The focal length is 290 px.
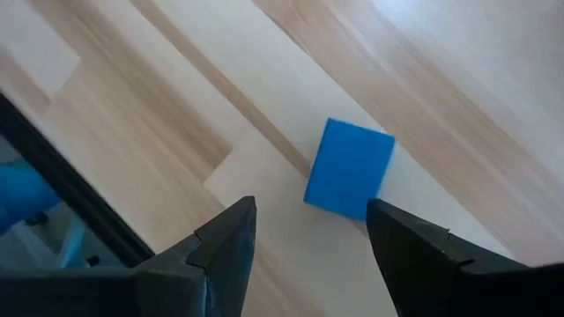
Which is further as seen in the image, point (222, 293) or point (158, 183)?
point (158, 183)

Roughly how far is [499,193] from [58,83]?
0.241m

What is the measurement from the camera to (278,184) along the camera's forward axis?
150mm

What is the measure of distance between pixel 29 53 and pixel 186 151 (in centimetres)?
11.3

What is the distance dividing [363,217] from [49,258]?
4.703ft

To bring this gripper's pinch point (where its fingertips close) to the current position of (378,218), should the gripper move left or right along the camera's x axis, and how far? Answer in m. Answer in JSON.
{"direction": "right", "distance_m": 0.020}

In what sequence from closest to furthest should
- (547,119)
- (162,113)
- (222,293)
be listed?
(222,293)
(547,119)
(162,113)

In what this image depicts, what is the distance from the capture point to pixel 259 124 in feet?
0.483

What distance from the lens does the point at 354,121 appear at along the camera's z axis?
13.8cm

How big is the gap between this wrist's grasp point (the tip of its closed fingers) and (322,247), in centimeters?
5.0

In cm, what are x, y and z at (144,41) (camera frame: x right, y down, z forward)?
(-7.6, -6.4, 15.3)

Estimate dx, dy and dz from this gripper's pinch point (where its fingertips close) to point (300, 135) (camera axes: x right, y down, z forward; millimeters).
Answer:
(-3, -31, 35)

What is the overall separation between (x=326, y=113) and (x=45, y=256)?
144.3cm

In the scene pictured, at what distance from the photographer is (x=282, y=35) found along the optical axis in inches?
5.48

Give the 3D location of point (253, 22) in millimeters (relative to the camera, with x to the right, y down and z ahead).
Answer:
(-16, -68, 141)

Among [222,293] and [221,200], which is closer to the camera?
[222,293]

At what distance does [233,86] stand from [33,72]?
0.125m

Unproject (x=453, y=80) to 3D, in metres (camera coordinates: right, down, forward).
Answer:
(0.076, -0.036, 0.128)

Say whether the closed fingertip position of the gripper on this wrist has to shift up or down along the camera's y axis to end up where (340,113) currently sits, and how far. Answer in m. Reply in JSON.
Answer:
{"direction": "up", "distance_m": 0.041}

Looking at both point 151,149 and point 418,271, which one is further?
point 151,149

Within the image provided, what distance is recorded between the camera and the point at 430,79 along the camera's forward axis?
0.130 m

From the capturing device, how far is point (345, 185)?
124 mm

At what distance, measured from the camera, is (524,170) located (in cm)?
12.8

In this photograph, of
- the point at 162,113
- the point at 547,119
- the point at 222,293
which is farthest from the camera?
the point at 162,113

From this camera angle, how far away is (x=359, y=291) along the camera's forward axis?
14.9cm

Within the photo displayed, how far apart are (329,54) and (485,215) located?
0.106 metres

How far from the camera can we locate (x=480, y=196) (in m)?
0.132
